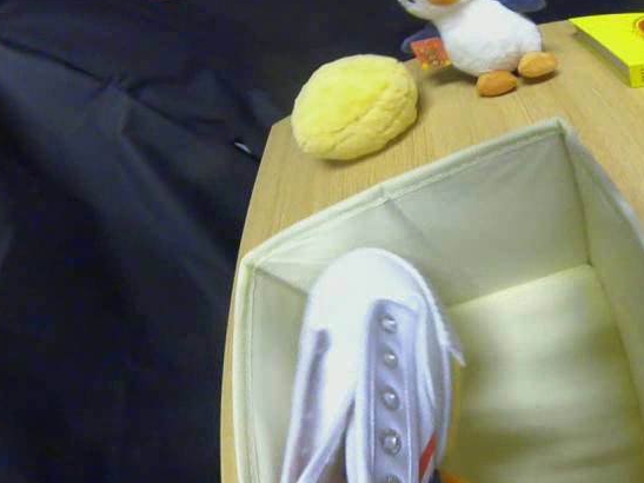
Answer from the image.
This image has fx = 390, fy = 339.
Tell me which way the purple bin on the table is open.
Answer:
The bin is cream-coloured rather than purple, and it is open at the top.
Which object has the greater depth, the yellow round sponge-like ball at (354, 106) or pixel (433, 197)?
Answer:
The yellow round sponge-like ball at (354, 106)
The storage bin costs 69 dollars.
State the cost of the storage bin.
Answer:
69 dollars
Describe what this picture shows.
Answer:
A white item with a row of metallic round details is held over a cream fabric bin on a wooden table, with a yellow bun-like object, a plush toy and a yellow box nearby.
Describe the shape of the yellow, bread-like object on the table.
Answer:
Rounded, like a dome
